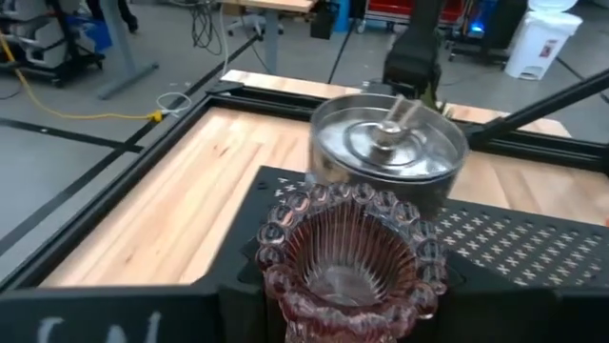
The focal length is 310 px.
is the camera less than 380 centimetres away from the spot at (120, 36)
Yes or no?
yes

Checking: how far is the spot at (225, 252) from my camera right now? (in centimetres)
19.4 centimetres

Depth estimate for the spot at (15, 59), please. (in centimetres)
237.4 centimetres

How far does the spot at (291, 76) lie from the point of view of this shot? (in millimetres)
2869 millimetres

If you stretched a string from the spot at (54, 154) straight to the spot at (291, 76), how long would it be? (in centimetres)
189.4 centimetres

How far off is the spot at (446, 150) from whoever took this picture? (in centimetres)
14.7 centimetres

